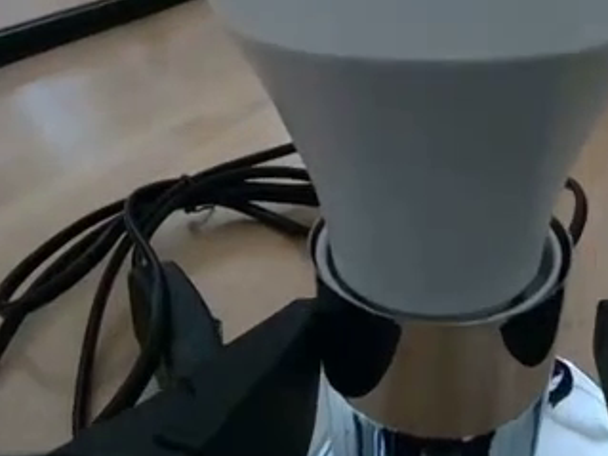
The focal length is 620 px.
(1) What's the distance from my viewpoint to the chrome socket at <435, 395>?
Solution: 8.7 cm
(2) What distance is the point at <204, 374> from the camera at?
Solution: 7.9 cm
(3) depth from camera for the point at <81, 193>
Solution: 28.3 cm
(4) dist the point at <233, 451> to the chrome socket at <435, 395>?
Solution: 3.1 cm
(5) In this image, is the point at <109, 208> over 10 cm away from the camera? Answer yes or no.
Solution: yes
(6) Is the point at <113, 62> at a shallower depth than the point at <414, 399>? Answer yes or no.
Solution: no
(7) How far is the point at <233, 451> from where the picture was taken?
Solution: 6.9 cm
